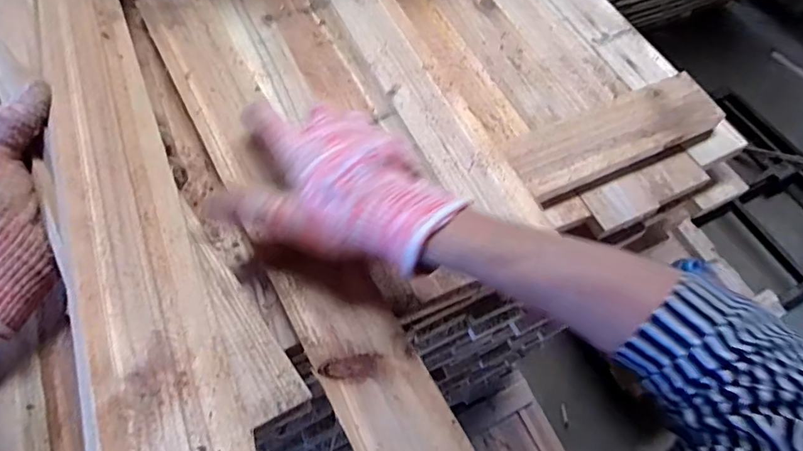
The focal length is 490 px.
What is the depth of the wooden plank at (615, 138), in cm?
46.6
